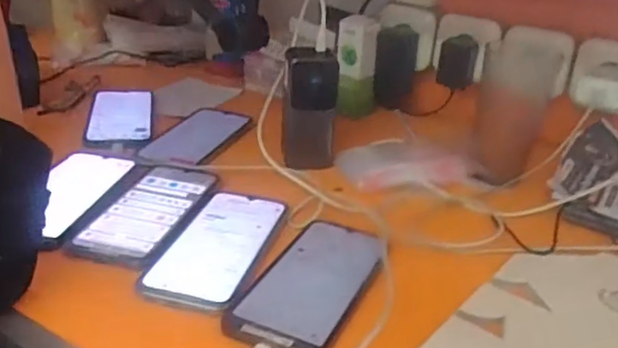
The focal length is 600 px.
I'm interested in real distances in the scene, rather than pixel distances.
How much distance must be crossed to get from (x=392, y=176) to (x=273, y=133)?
16.2cm

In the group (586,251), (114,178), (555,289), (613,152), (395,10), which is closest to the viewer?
(555,289)

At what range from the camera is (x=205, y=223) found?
556 millimetres

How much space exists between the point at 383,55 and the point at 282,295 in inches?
19.61

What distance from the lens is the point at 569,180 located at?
0.646 m

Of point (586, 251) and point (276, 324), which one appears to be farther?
point (586, 251)

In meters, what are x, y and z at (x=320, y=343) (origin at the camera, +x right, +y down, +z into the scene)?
(0.008, 0.120, 0.425)

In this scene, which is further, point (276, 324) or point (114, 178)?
point (114, 178)

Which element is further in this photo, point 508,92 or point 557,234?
point 508,92

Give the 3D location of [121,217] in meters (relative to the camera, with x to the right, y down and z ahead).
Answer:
(-0.174, 0.040, 0.556)

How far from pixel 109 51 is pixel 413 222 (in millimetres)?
650

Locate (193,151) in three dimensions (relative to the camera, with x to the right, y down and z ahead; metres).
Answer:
(-0.134, -0.026, 0.695)

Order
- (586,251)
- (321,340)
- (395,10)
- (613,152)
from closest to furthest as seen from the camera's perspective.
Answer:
(321,340)
(586,251)
(613,152)
(395,10)

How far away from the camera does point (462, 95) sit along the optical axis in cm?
83.2

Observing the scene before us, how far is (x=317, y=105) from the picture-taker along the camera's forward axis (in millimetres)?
673

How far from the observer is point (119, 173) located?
0.637 metres

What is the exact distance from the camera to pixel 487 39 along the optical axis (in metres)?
0.787

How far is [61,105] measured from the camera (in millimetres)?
828

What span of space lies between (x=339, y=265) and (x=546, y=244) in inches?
8.24

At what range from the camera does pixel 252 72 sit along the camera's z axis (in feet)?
3.113

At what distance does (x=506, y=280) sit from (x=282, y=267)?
0.193 meters

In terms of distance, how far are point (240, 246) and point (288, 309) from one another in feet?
0.305

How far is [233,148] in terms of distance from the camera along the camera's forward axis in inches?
27.65
